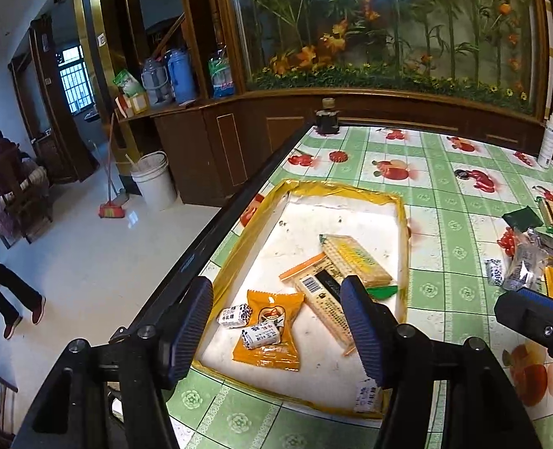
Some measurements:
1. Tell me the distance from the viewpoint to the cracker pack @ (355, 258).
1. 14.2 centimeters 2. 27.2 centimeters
2.
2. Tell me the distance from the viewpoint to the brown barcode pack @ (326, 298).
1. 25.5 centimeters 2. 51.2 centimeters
1.
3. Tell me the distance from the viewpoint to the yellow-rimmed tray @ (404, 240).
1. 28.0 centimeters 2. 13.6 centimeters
1.
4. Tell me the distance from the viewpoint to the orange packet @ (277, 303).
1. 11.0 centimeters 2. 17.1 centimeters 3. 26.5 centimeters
3.
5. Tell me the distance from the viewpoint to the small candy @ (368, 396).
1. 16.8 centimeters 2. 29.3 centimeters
1.
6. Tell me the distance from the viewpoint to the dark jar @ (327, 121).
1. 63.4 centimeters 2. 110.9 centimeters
1.
